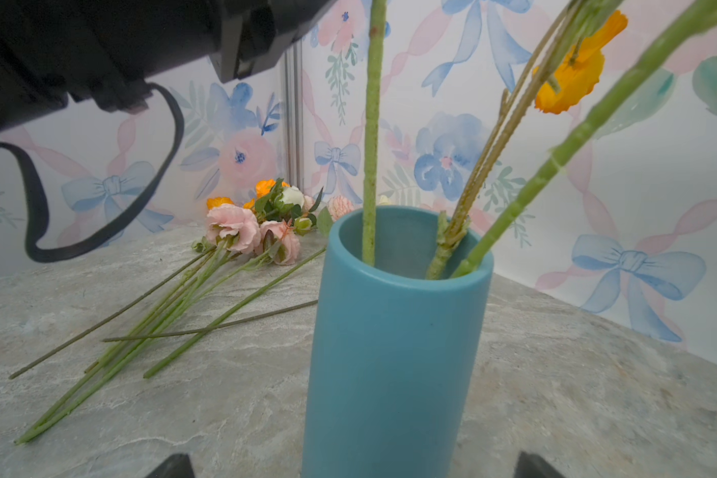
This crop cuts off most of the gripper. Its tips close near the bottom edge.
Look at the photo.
[request] Relative to the claw's center line in the wrist camera, how far up or down is the blue vase near (398, 325)?
[reply] 14 mm up.
[request] How far is the blue vase near (398, 325) laterally from where the fingertips are?
[reply] 18 mm right.
[request] How far forward of the tool tip is the blue vase near (398, 325), along the tool axis?
A) 79 mm
B) 139 mm
C) 46 mm
D) 242 mm
[reply] C
